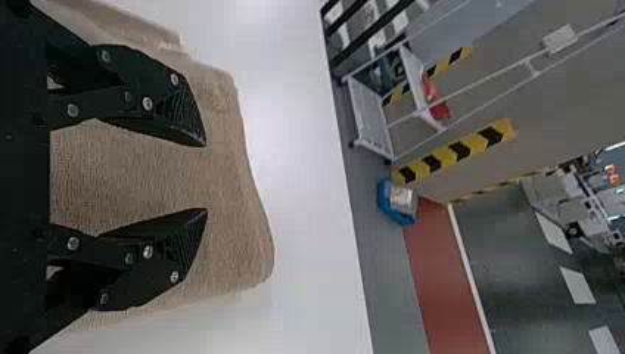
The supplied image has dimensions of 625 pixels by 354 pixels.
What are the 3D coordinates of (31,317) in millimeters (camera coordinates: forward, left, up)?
(92, 82, -41)

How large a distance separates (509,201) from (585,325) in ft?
7.232

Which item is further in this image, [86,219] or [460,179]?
[460,179]

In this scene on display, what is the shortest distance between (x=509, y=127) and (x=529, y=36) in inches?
21.83

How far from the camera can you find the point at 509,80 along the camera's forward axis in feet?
6.054

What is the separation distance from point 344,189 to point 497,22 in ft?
7.028

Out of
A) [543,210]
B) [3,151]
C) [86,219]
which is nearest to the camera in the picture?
[3,151]

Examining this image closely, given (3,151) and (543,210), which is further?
(543,210)

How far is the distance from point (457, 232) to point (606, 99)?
1.437 meters

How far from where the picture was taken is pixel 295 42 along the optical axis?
0.468m

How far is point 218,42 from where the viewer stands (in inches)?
14.05

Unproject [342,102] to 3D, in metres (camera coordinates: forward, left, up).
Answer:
(2.192, -0.174, 0.500)

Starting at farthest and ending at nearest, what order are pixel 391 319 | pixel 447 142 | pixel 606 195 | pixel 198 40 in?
1. pixel 606 195
2. pixel 447 142
3. pixel 391 319
4. pixel 198 40

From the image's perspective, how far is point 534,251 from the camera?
4.363 metres

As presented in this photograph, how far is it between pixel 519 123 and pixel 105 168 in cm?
201.6

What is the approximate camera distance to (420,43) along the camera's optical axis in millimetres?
2330

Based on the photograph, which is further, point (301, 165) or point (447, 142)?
point (447, 142)

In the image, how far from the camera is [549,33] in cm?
175.3

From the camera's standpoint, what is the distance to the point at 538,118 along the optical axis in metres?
1.698

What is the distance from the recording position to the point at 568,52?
1659 millimetres

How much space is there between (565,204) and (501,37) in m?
6.467

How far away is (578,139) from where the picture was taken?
1.936m

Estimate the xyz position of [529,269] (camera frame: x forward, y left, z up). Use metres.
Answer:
(3.846, -2.577, -1.134)
